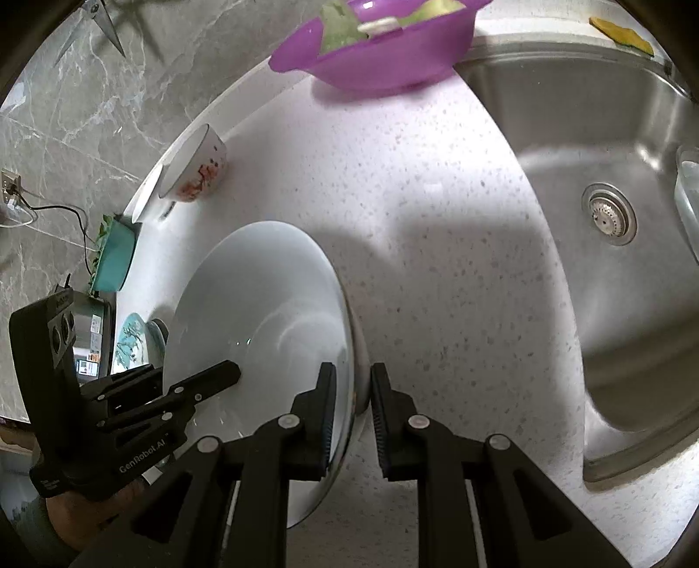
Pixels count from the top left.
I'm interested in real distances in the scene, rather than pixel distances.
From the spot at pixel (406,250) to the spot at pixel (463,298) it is 4.5 cm.
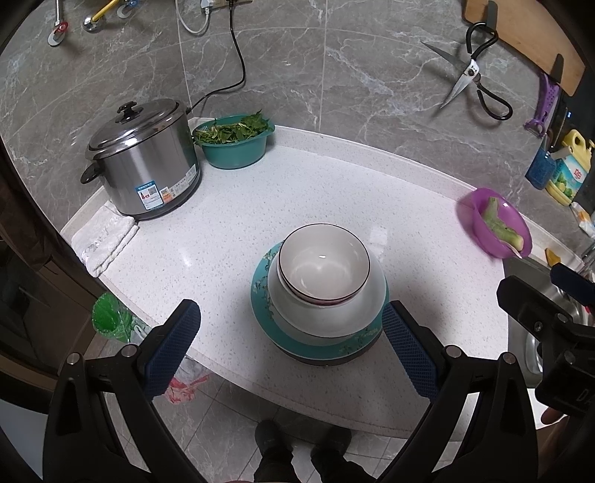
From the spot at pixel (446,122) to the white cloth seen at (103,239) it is 79.0 cm.
